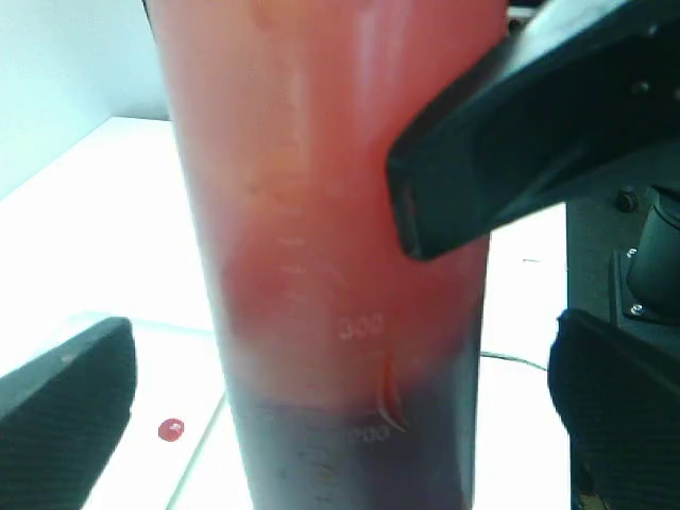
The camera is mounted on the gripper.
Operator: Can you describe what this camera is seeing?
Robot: A reddish container with measuring marks fills the middle of the view, close to the camera, and its lower part looks darker. Black gripper parts show at the sides, and a bright white surface lies behind. Some dark equipment is visible at the right.
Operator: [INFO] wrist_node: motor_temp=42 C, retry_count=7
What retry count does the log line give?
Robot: The log line gives a retry count of 7.
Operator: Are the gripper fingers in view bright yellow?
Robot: No, the gripper fingers are black.
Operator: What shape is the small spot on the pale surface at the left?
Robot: Roughly round
Operator: The spot at (160,362) is how far from the camera? Round it.
Robot: Depth: 18 in.
Operator: Give the depth of pixel (259,250) relative to the camera. Round it.
Robot: Estimated at 3 in.
